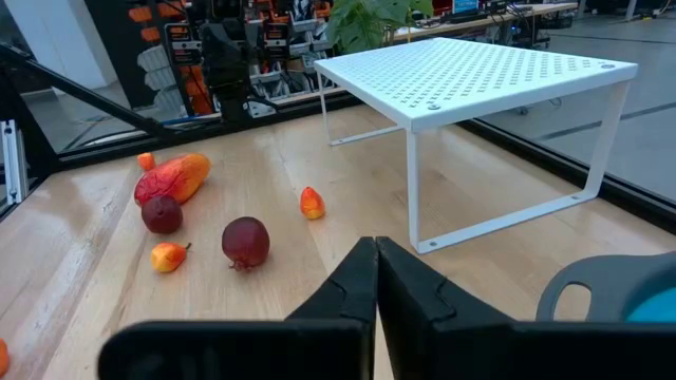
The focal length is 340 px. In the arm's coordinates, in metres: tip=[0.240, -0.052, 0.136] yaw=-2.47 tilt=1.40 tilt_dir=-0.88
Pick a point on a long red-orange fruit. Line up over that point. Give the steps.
Long red-orange fruit: at (174, 178)
Going straight down, the gripper lands: below the image
Error right in the image ≈ -0.238 m
Error up in the image ≈ 0.302 m
Image right, in the arm's axes = (cos(yaw), sin(yaw)) = (cos(-2.47), sin(-2.47)) = (-0.783, -0.622)
Image up, in the arm's axes = (-sin(yaw), cos(yaw)) = (0.622, -0.783)
Move = error right × image right + error up × image up = -0.238 × (-0.783, -0.622) + 0.302 × (0.622, -0.783) = (0.374, -0.088) m
Goal = tip + move = (0.240, -0.052) + (0.374, -0.088) = (0.614, -0.140) m
Distance to move = √(0.374² + (-0.088)²) = 0.384 m
Already lined up (within 0.02 m)? 0.384 ≥ 0.02, so no
